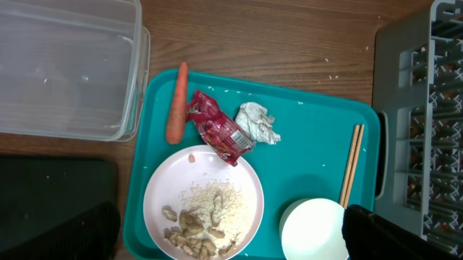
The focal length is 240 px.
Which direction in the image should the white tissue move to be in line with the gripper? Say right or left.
left
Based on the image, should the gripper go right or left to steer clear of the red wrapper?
right
